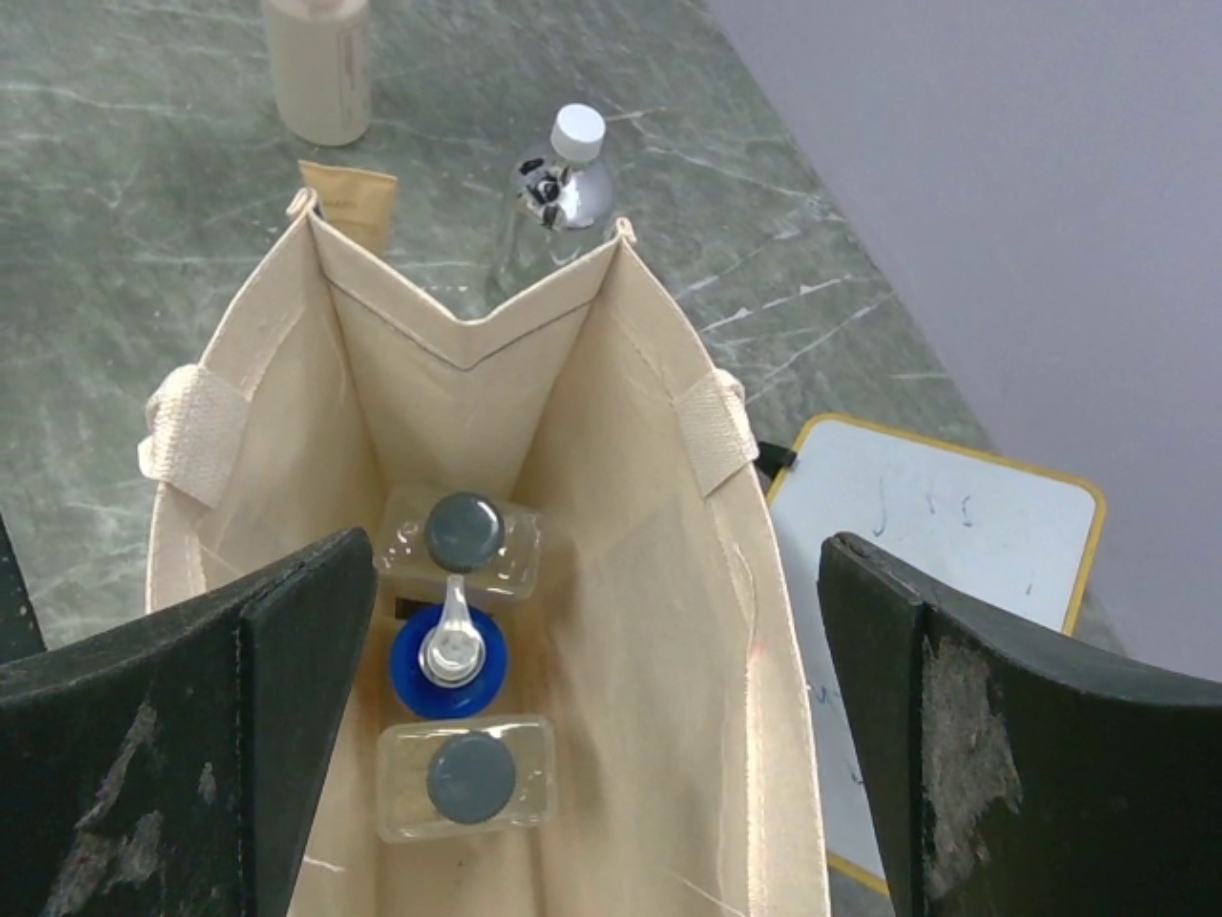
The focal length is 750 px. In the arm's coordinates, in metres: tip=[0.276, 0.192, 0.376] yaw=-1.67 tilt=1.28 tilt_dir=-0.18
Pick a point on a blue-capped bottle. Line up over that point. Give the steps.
Blue-capped bottle: at (449, 660)
Spot straight below the gripper: (488, 662)
Error right in the picture ~ -0.020 m
Error up in the picture ~ -0.004 m
Picture right, in the arm's axes = (cos(yaw), sin(yaw)) = (cos(-1.67), sin(-1.67)) = (-0.099, -0.995)
Picture up, in the arm's axes = (-sin(yaw), cos(yaw)) = (0.995, -0.099)
Move = error right * picture right + error up * picture up = -0.020 * (-0.099, -0.995) + (-0.004) * (0.995, -0.099) = (-0.002, 0.020) m
New position = tip + move = (0.276, 0.192) + (-0.002, 0.020) = (0.274, 0.212) m
Length of the move = sqrt((-0.002)**2 + 0.020**2) = 0.02010 m
Already lined up (within 0.02 m)? 0.02010 >= 0.02, so no
